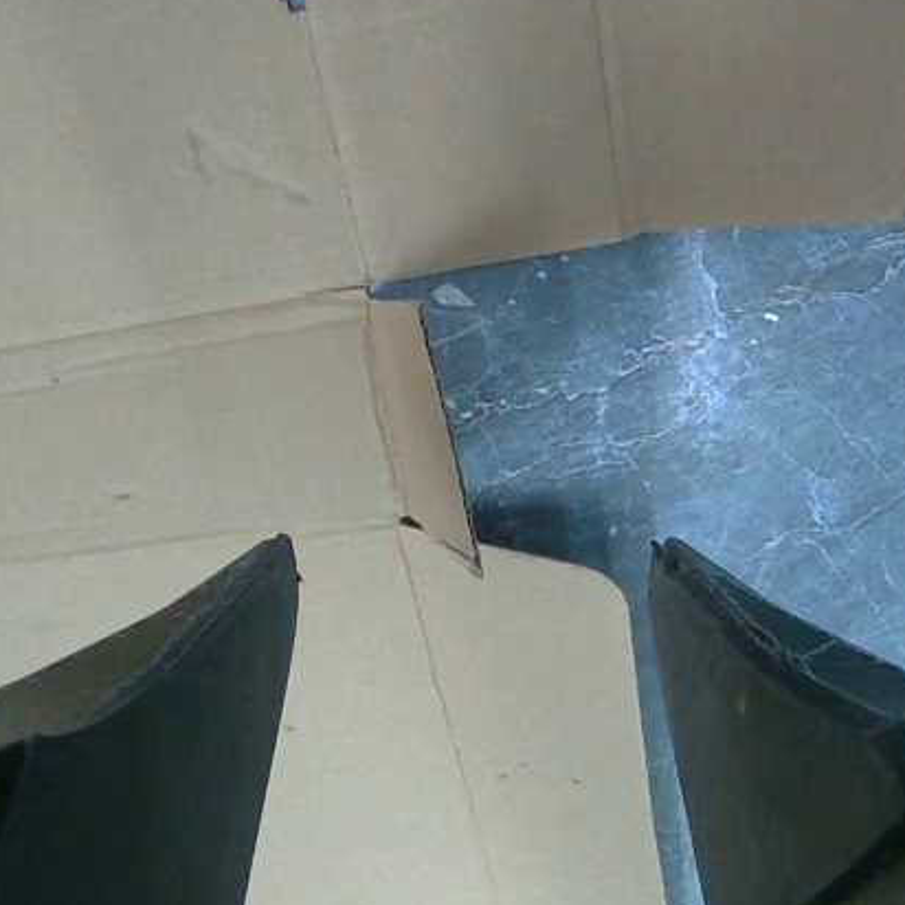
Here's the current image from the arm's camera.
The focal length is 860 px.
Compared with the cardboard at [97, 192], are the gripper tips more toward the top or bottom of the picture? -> The gripper tips are nearer the bottom of the picture than the cardboard at [97, 192].
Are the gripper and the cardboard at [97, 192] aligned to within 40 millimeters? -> No.
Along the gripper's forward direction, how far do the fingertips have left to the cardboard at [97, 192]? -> Roughly 9.5 centimeters ahead of the tips.
